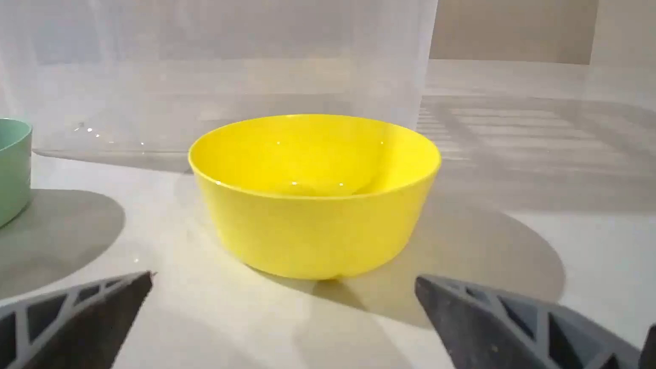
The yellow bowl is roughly 3.6 inches across.
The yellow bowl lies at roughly 6.0 inches from the camera.
